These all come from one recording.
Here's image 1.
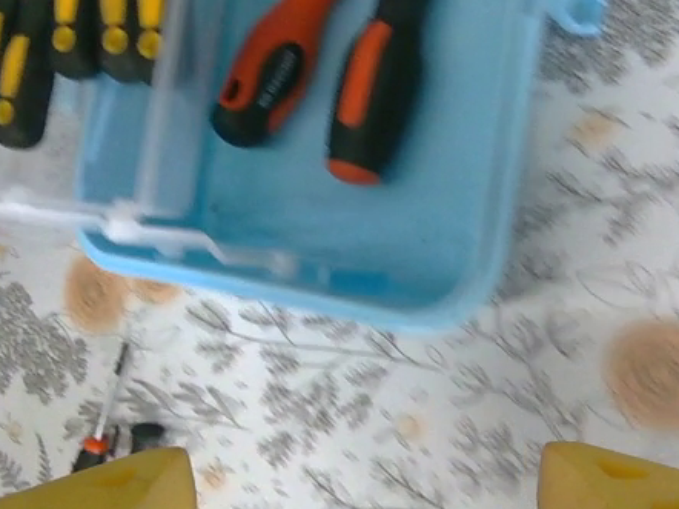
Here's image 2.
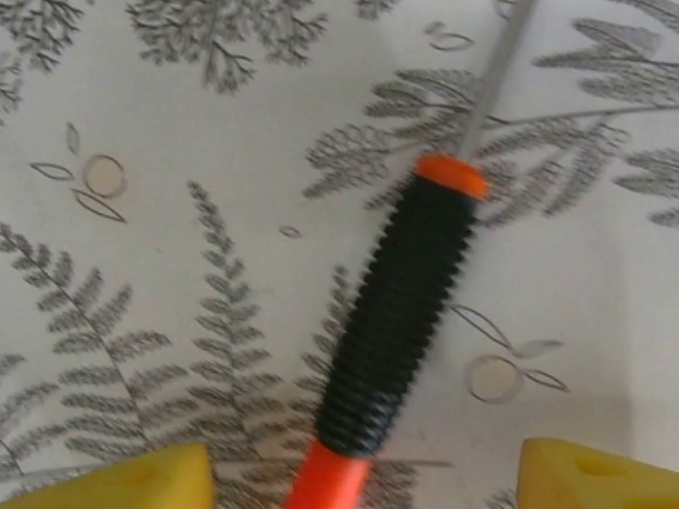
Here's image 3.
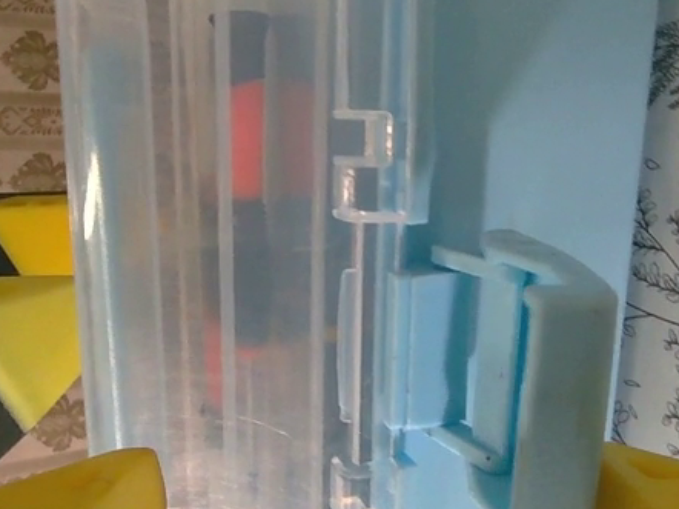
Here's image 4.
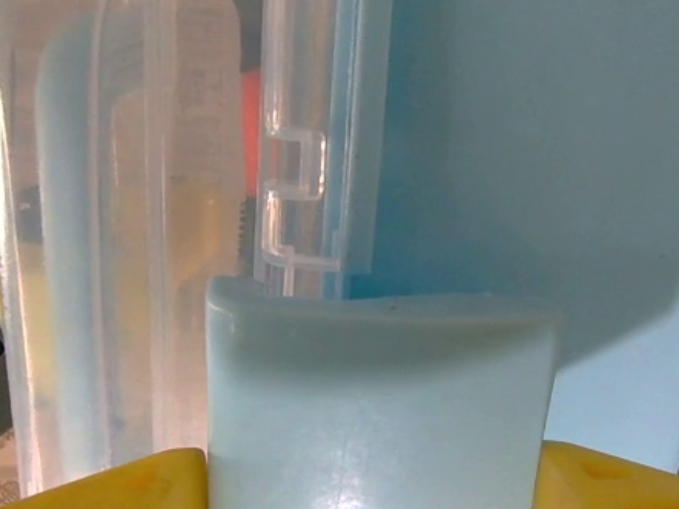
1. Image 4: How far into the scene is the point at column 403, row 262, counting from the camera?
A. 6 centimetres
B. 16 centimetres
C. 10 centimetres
C
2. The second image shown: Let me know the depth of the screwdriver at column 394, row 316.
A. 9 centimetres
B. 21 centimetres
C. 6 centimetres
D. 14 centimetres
A
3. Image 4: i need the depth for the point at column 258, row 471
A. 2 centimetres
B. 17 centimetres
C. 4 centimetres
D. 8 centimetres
D
